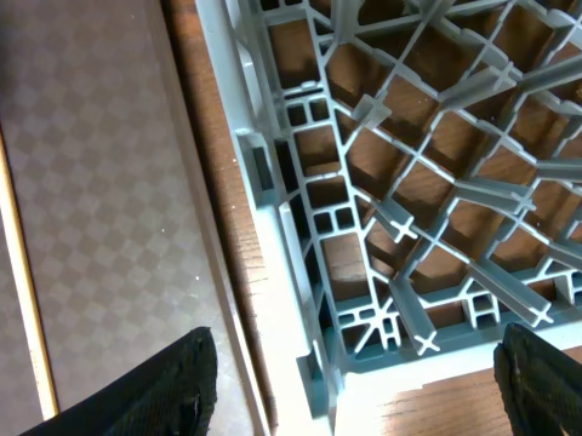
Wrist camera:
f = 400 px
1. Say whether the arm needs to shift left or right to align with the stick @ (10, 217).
Left
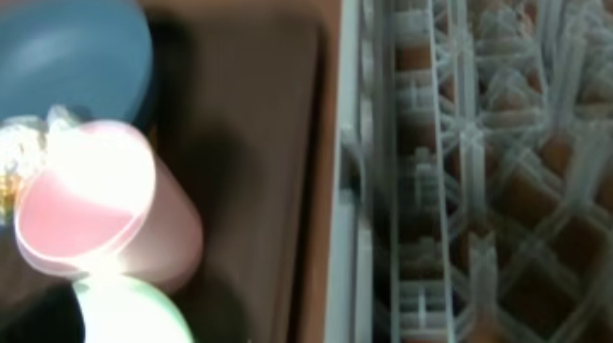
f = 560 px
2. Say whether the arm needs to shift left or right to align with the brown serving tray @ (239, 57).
Left
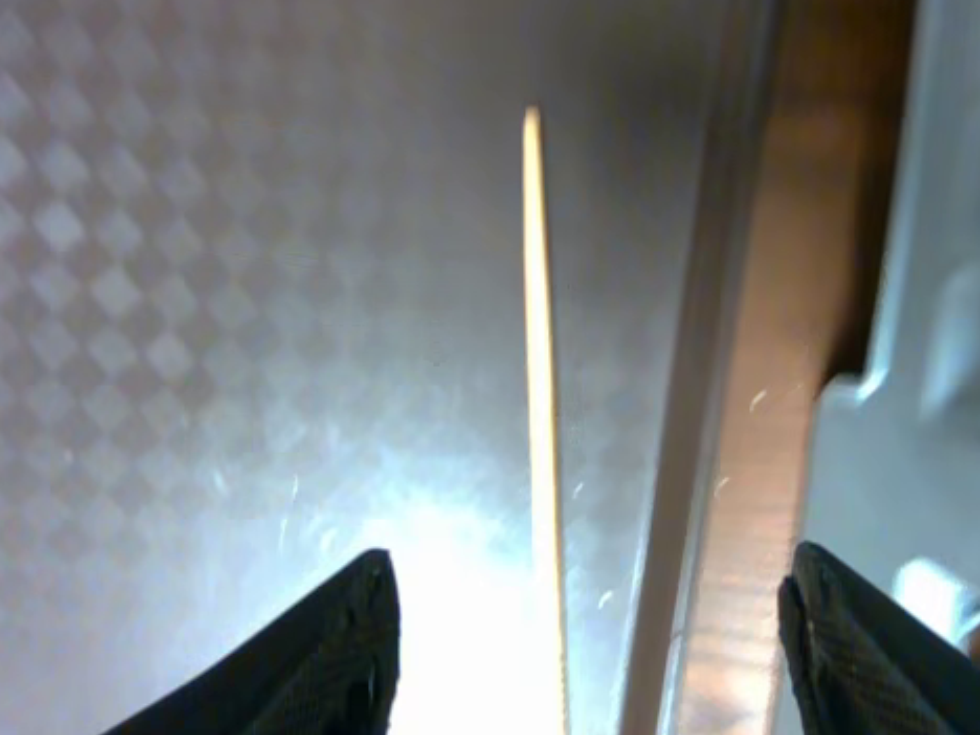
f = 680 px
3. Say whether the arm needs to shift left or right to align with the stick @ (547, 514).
Left
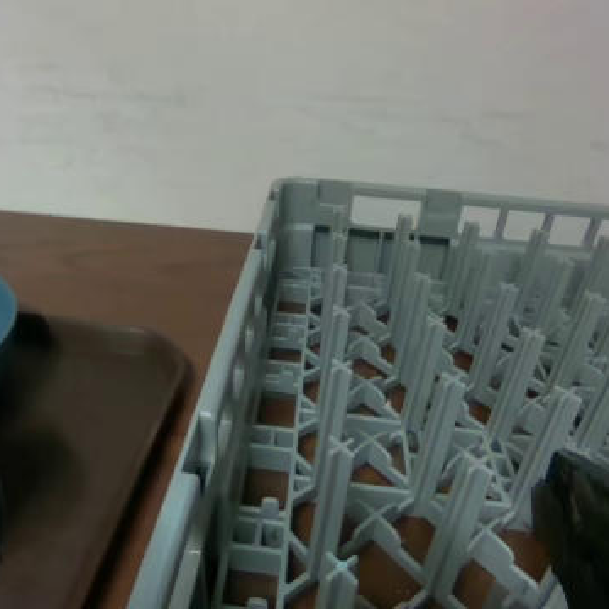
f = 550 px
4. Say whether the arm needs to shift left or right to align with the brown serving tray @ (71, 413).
Left
